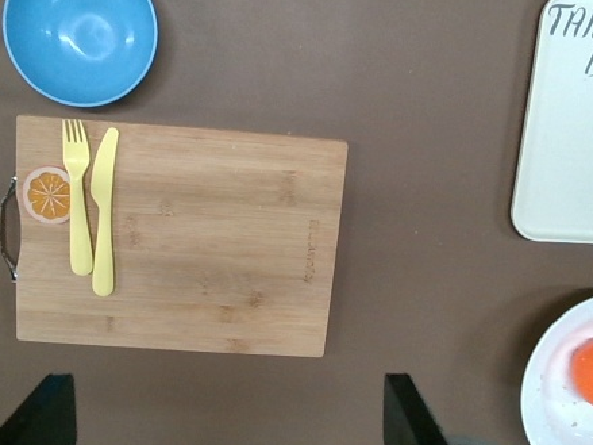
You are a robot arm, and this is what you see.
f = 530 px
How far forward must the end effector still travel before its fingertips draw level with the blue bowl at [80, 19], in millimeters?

350 millimeters

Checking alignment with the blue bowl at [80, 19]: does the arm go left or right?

Left

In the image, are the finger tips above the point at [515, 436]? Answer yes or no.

Yes

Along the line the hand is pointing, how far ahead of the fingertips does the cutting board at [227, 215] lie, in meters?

0.378 meters

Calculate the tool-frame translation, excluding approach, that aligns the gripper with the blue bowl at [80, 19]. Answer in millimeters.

Left: 165 millimeters and up: 191 millimeters

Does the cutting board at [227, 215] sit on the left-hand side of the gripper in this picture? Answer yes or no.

Yes

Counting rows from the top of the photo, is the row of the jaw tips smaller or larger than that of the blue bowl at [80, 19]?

Larger

